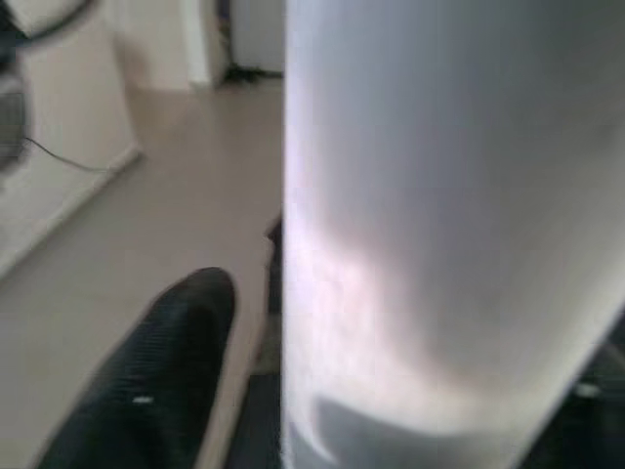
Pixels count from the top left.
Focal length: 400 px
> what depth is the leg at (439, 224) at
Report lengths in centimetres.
About 4.9 cm.
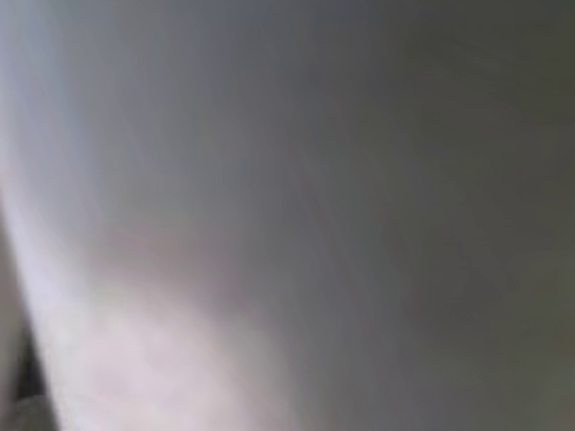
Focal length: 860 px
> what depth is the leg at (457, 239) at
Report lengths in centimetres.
About 5.0 cm.
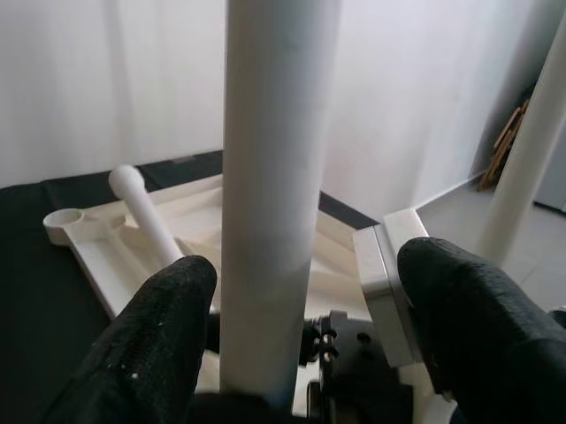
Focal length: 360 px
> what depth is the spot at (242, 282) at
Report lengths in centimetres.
About 10.0 cm.
